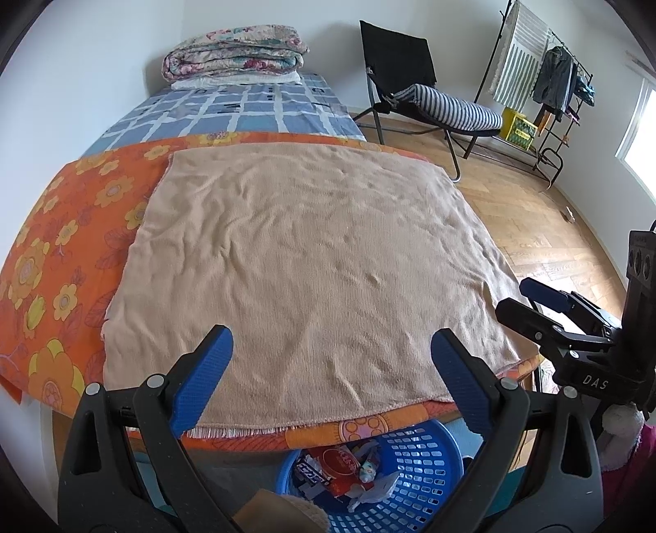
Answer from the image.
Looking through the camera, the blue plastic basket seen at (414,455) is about 32.1 centimetres away.
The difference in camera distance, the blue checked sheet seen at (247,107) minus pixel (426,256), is 37.4 centimetres.
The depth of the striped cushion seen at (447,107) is 82.8 centimetres.
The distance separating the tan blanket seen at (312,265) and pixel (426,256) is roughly 18.3 centimetres.
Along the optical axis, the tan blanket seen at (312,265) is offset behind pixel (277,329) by 6.1 centimetres.
